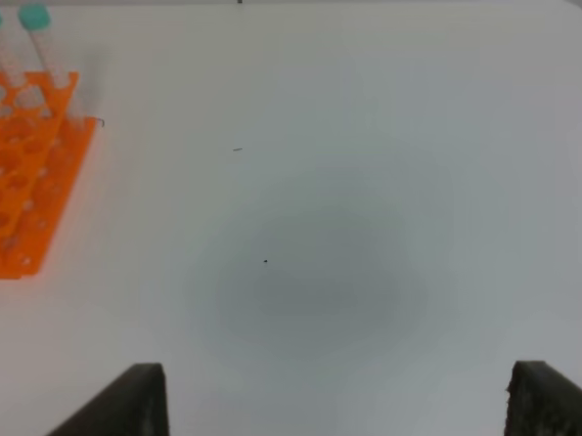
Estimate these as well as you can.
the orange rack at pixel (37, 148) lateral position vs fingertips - left 201 millimeters
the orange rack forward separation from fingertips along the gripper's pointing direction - 370 millimeters
